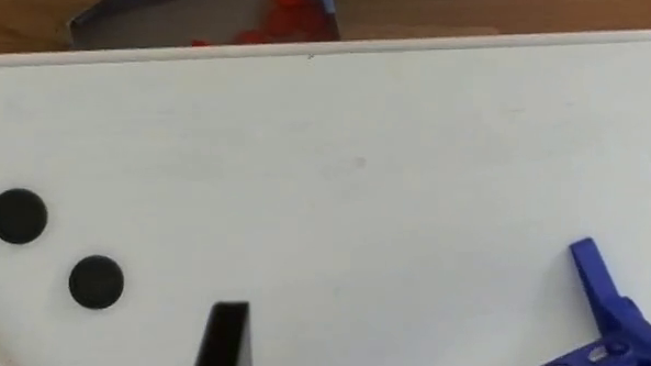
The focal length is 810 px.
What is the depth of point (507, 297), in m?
0.513
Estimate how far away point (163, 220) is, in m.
0.481
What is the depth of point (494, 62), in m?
0.486
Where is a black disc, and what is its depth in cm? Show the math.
Location: (98, 278)
Edge pixels: (69, 282), (123, 282)
Span in the image = 123 − 69 = 54 px
Physical span ≈ 3.1 cm
Depth = focal length × physical span / span in the image = 810 × 3.1 / 54 = 46.5 cm
